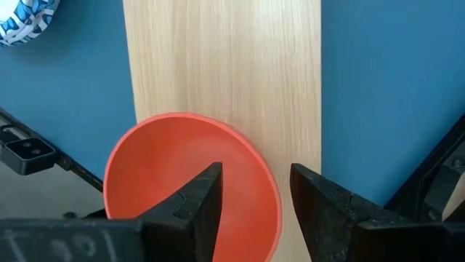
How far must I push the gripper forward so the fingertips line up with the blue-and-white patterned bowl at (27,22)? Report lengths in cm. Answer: 20.0
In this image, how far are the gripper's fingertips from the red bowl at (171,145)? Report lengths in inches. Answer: 5.2
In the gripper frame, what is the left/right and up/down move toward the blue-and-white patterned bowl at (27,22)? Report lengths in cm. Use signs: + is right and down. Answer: (-25.1, -8.0)
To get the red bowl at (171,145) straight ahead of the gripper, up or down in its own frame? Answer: down
